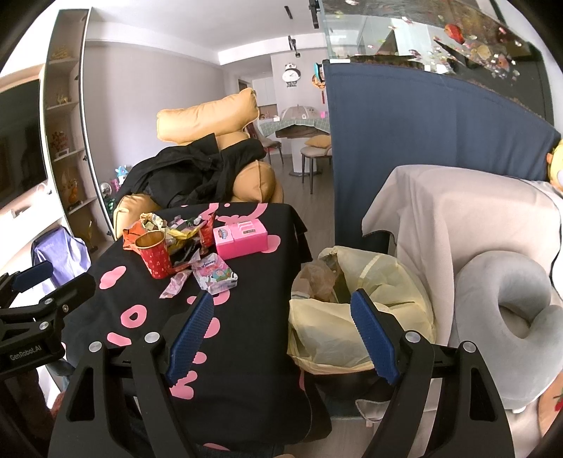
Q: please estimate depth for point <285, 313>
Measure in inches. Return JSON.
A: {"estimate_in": 13.1}
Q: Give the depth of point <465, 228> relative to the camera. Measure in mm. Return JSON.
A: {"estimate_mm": 269}
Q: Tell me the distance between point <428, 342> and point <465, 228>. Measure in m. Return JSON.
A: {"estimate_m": 0.328}
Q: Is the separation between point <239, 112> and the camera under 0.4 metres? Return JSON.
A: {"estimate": false}
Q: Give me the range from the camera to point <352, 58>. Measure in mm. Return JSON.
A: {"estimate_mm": 393}
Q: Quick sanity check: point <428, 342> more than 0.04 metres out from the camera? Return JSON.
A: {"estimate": true}
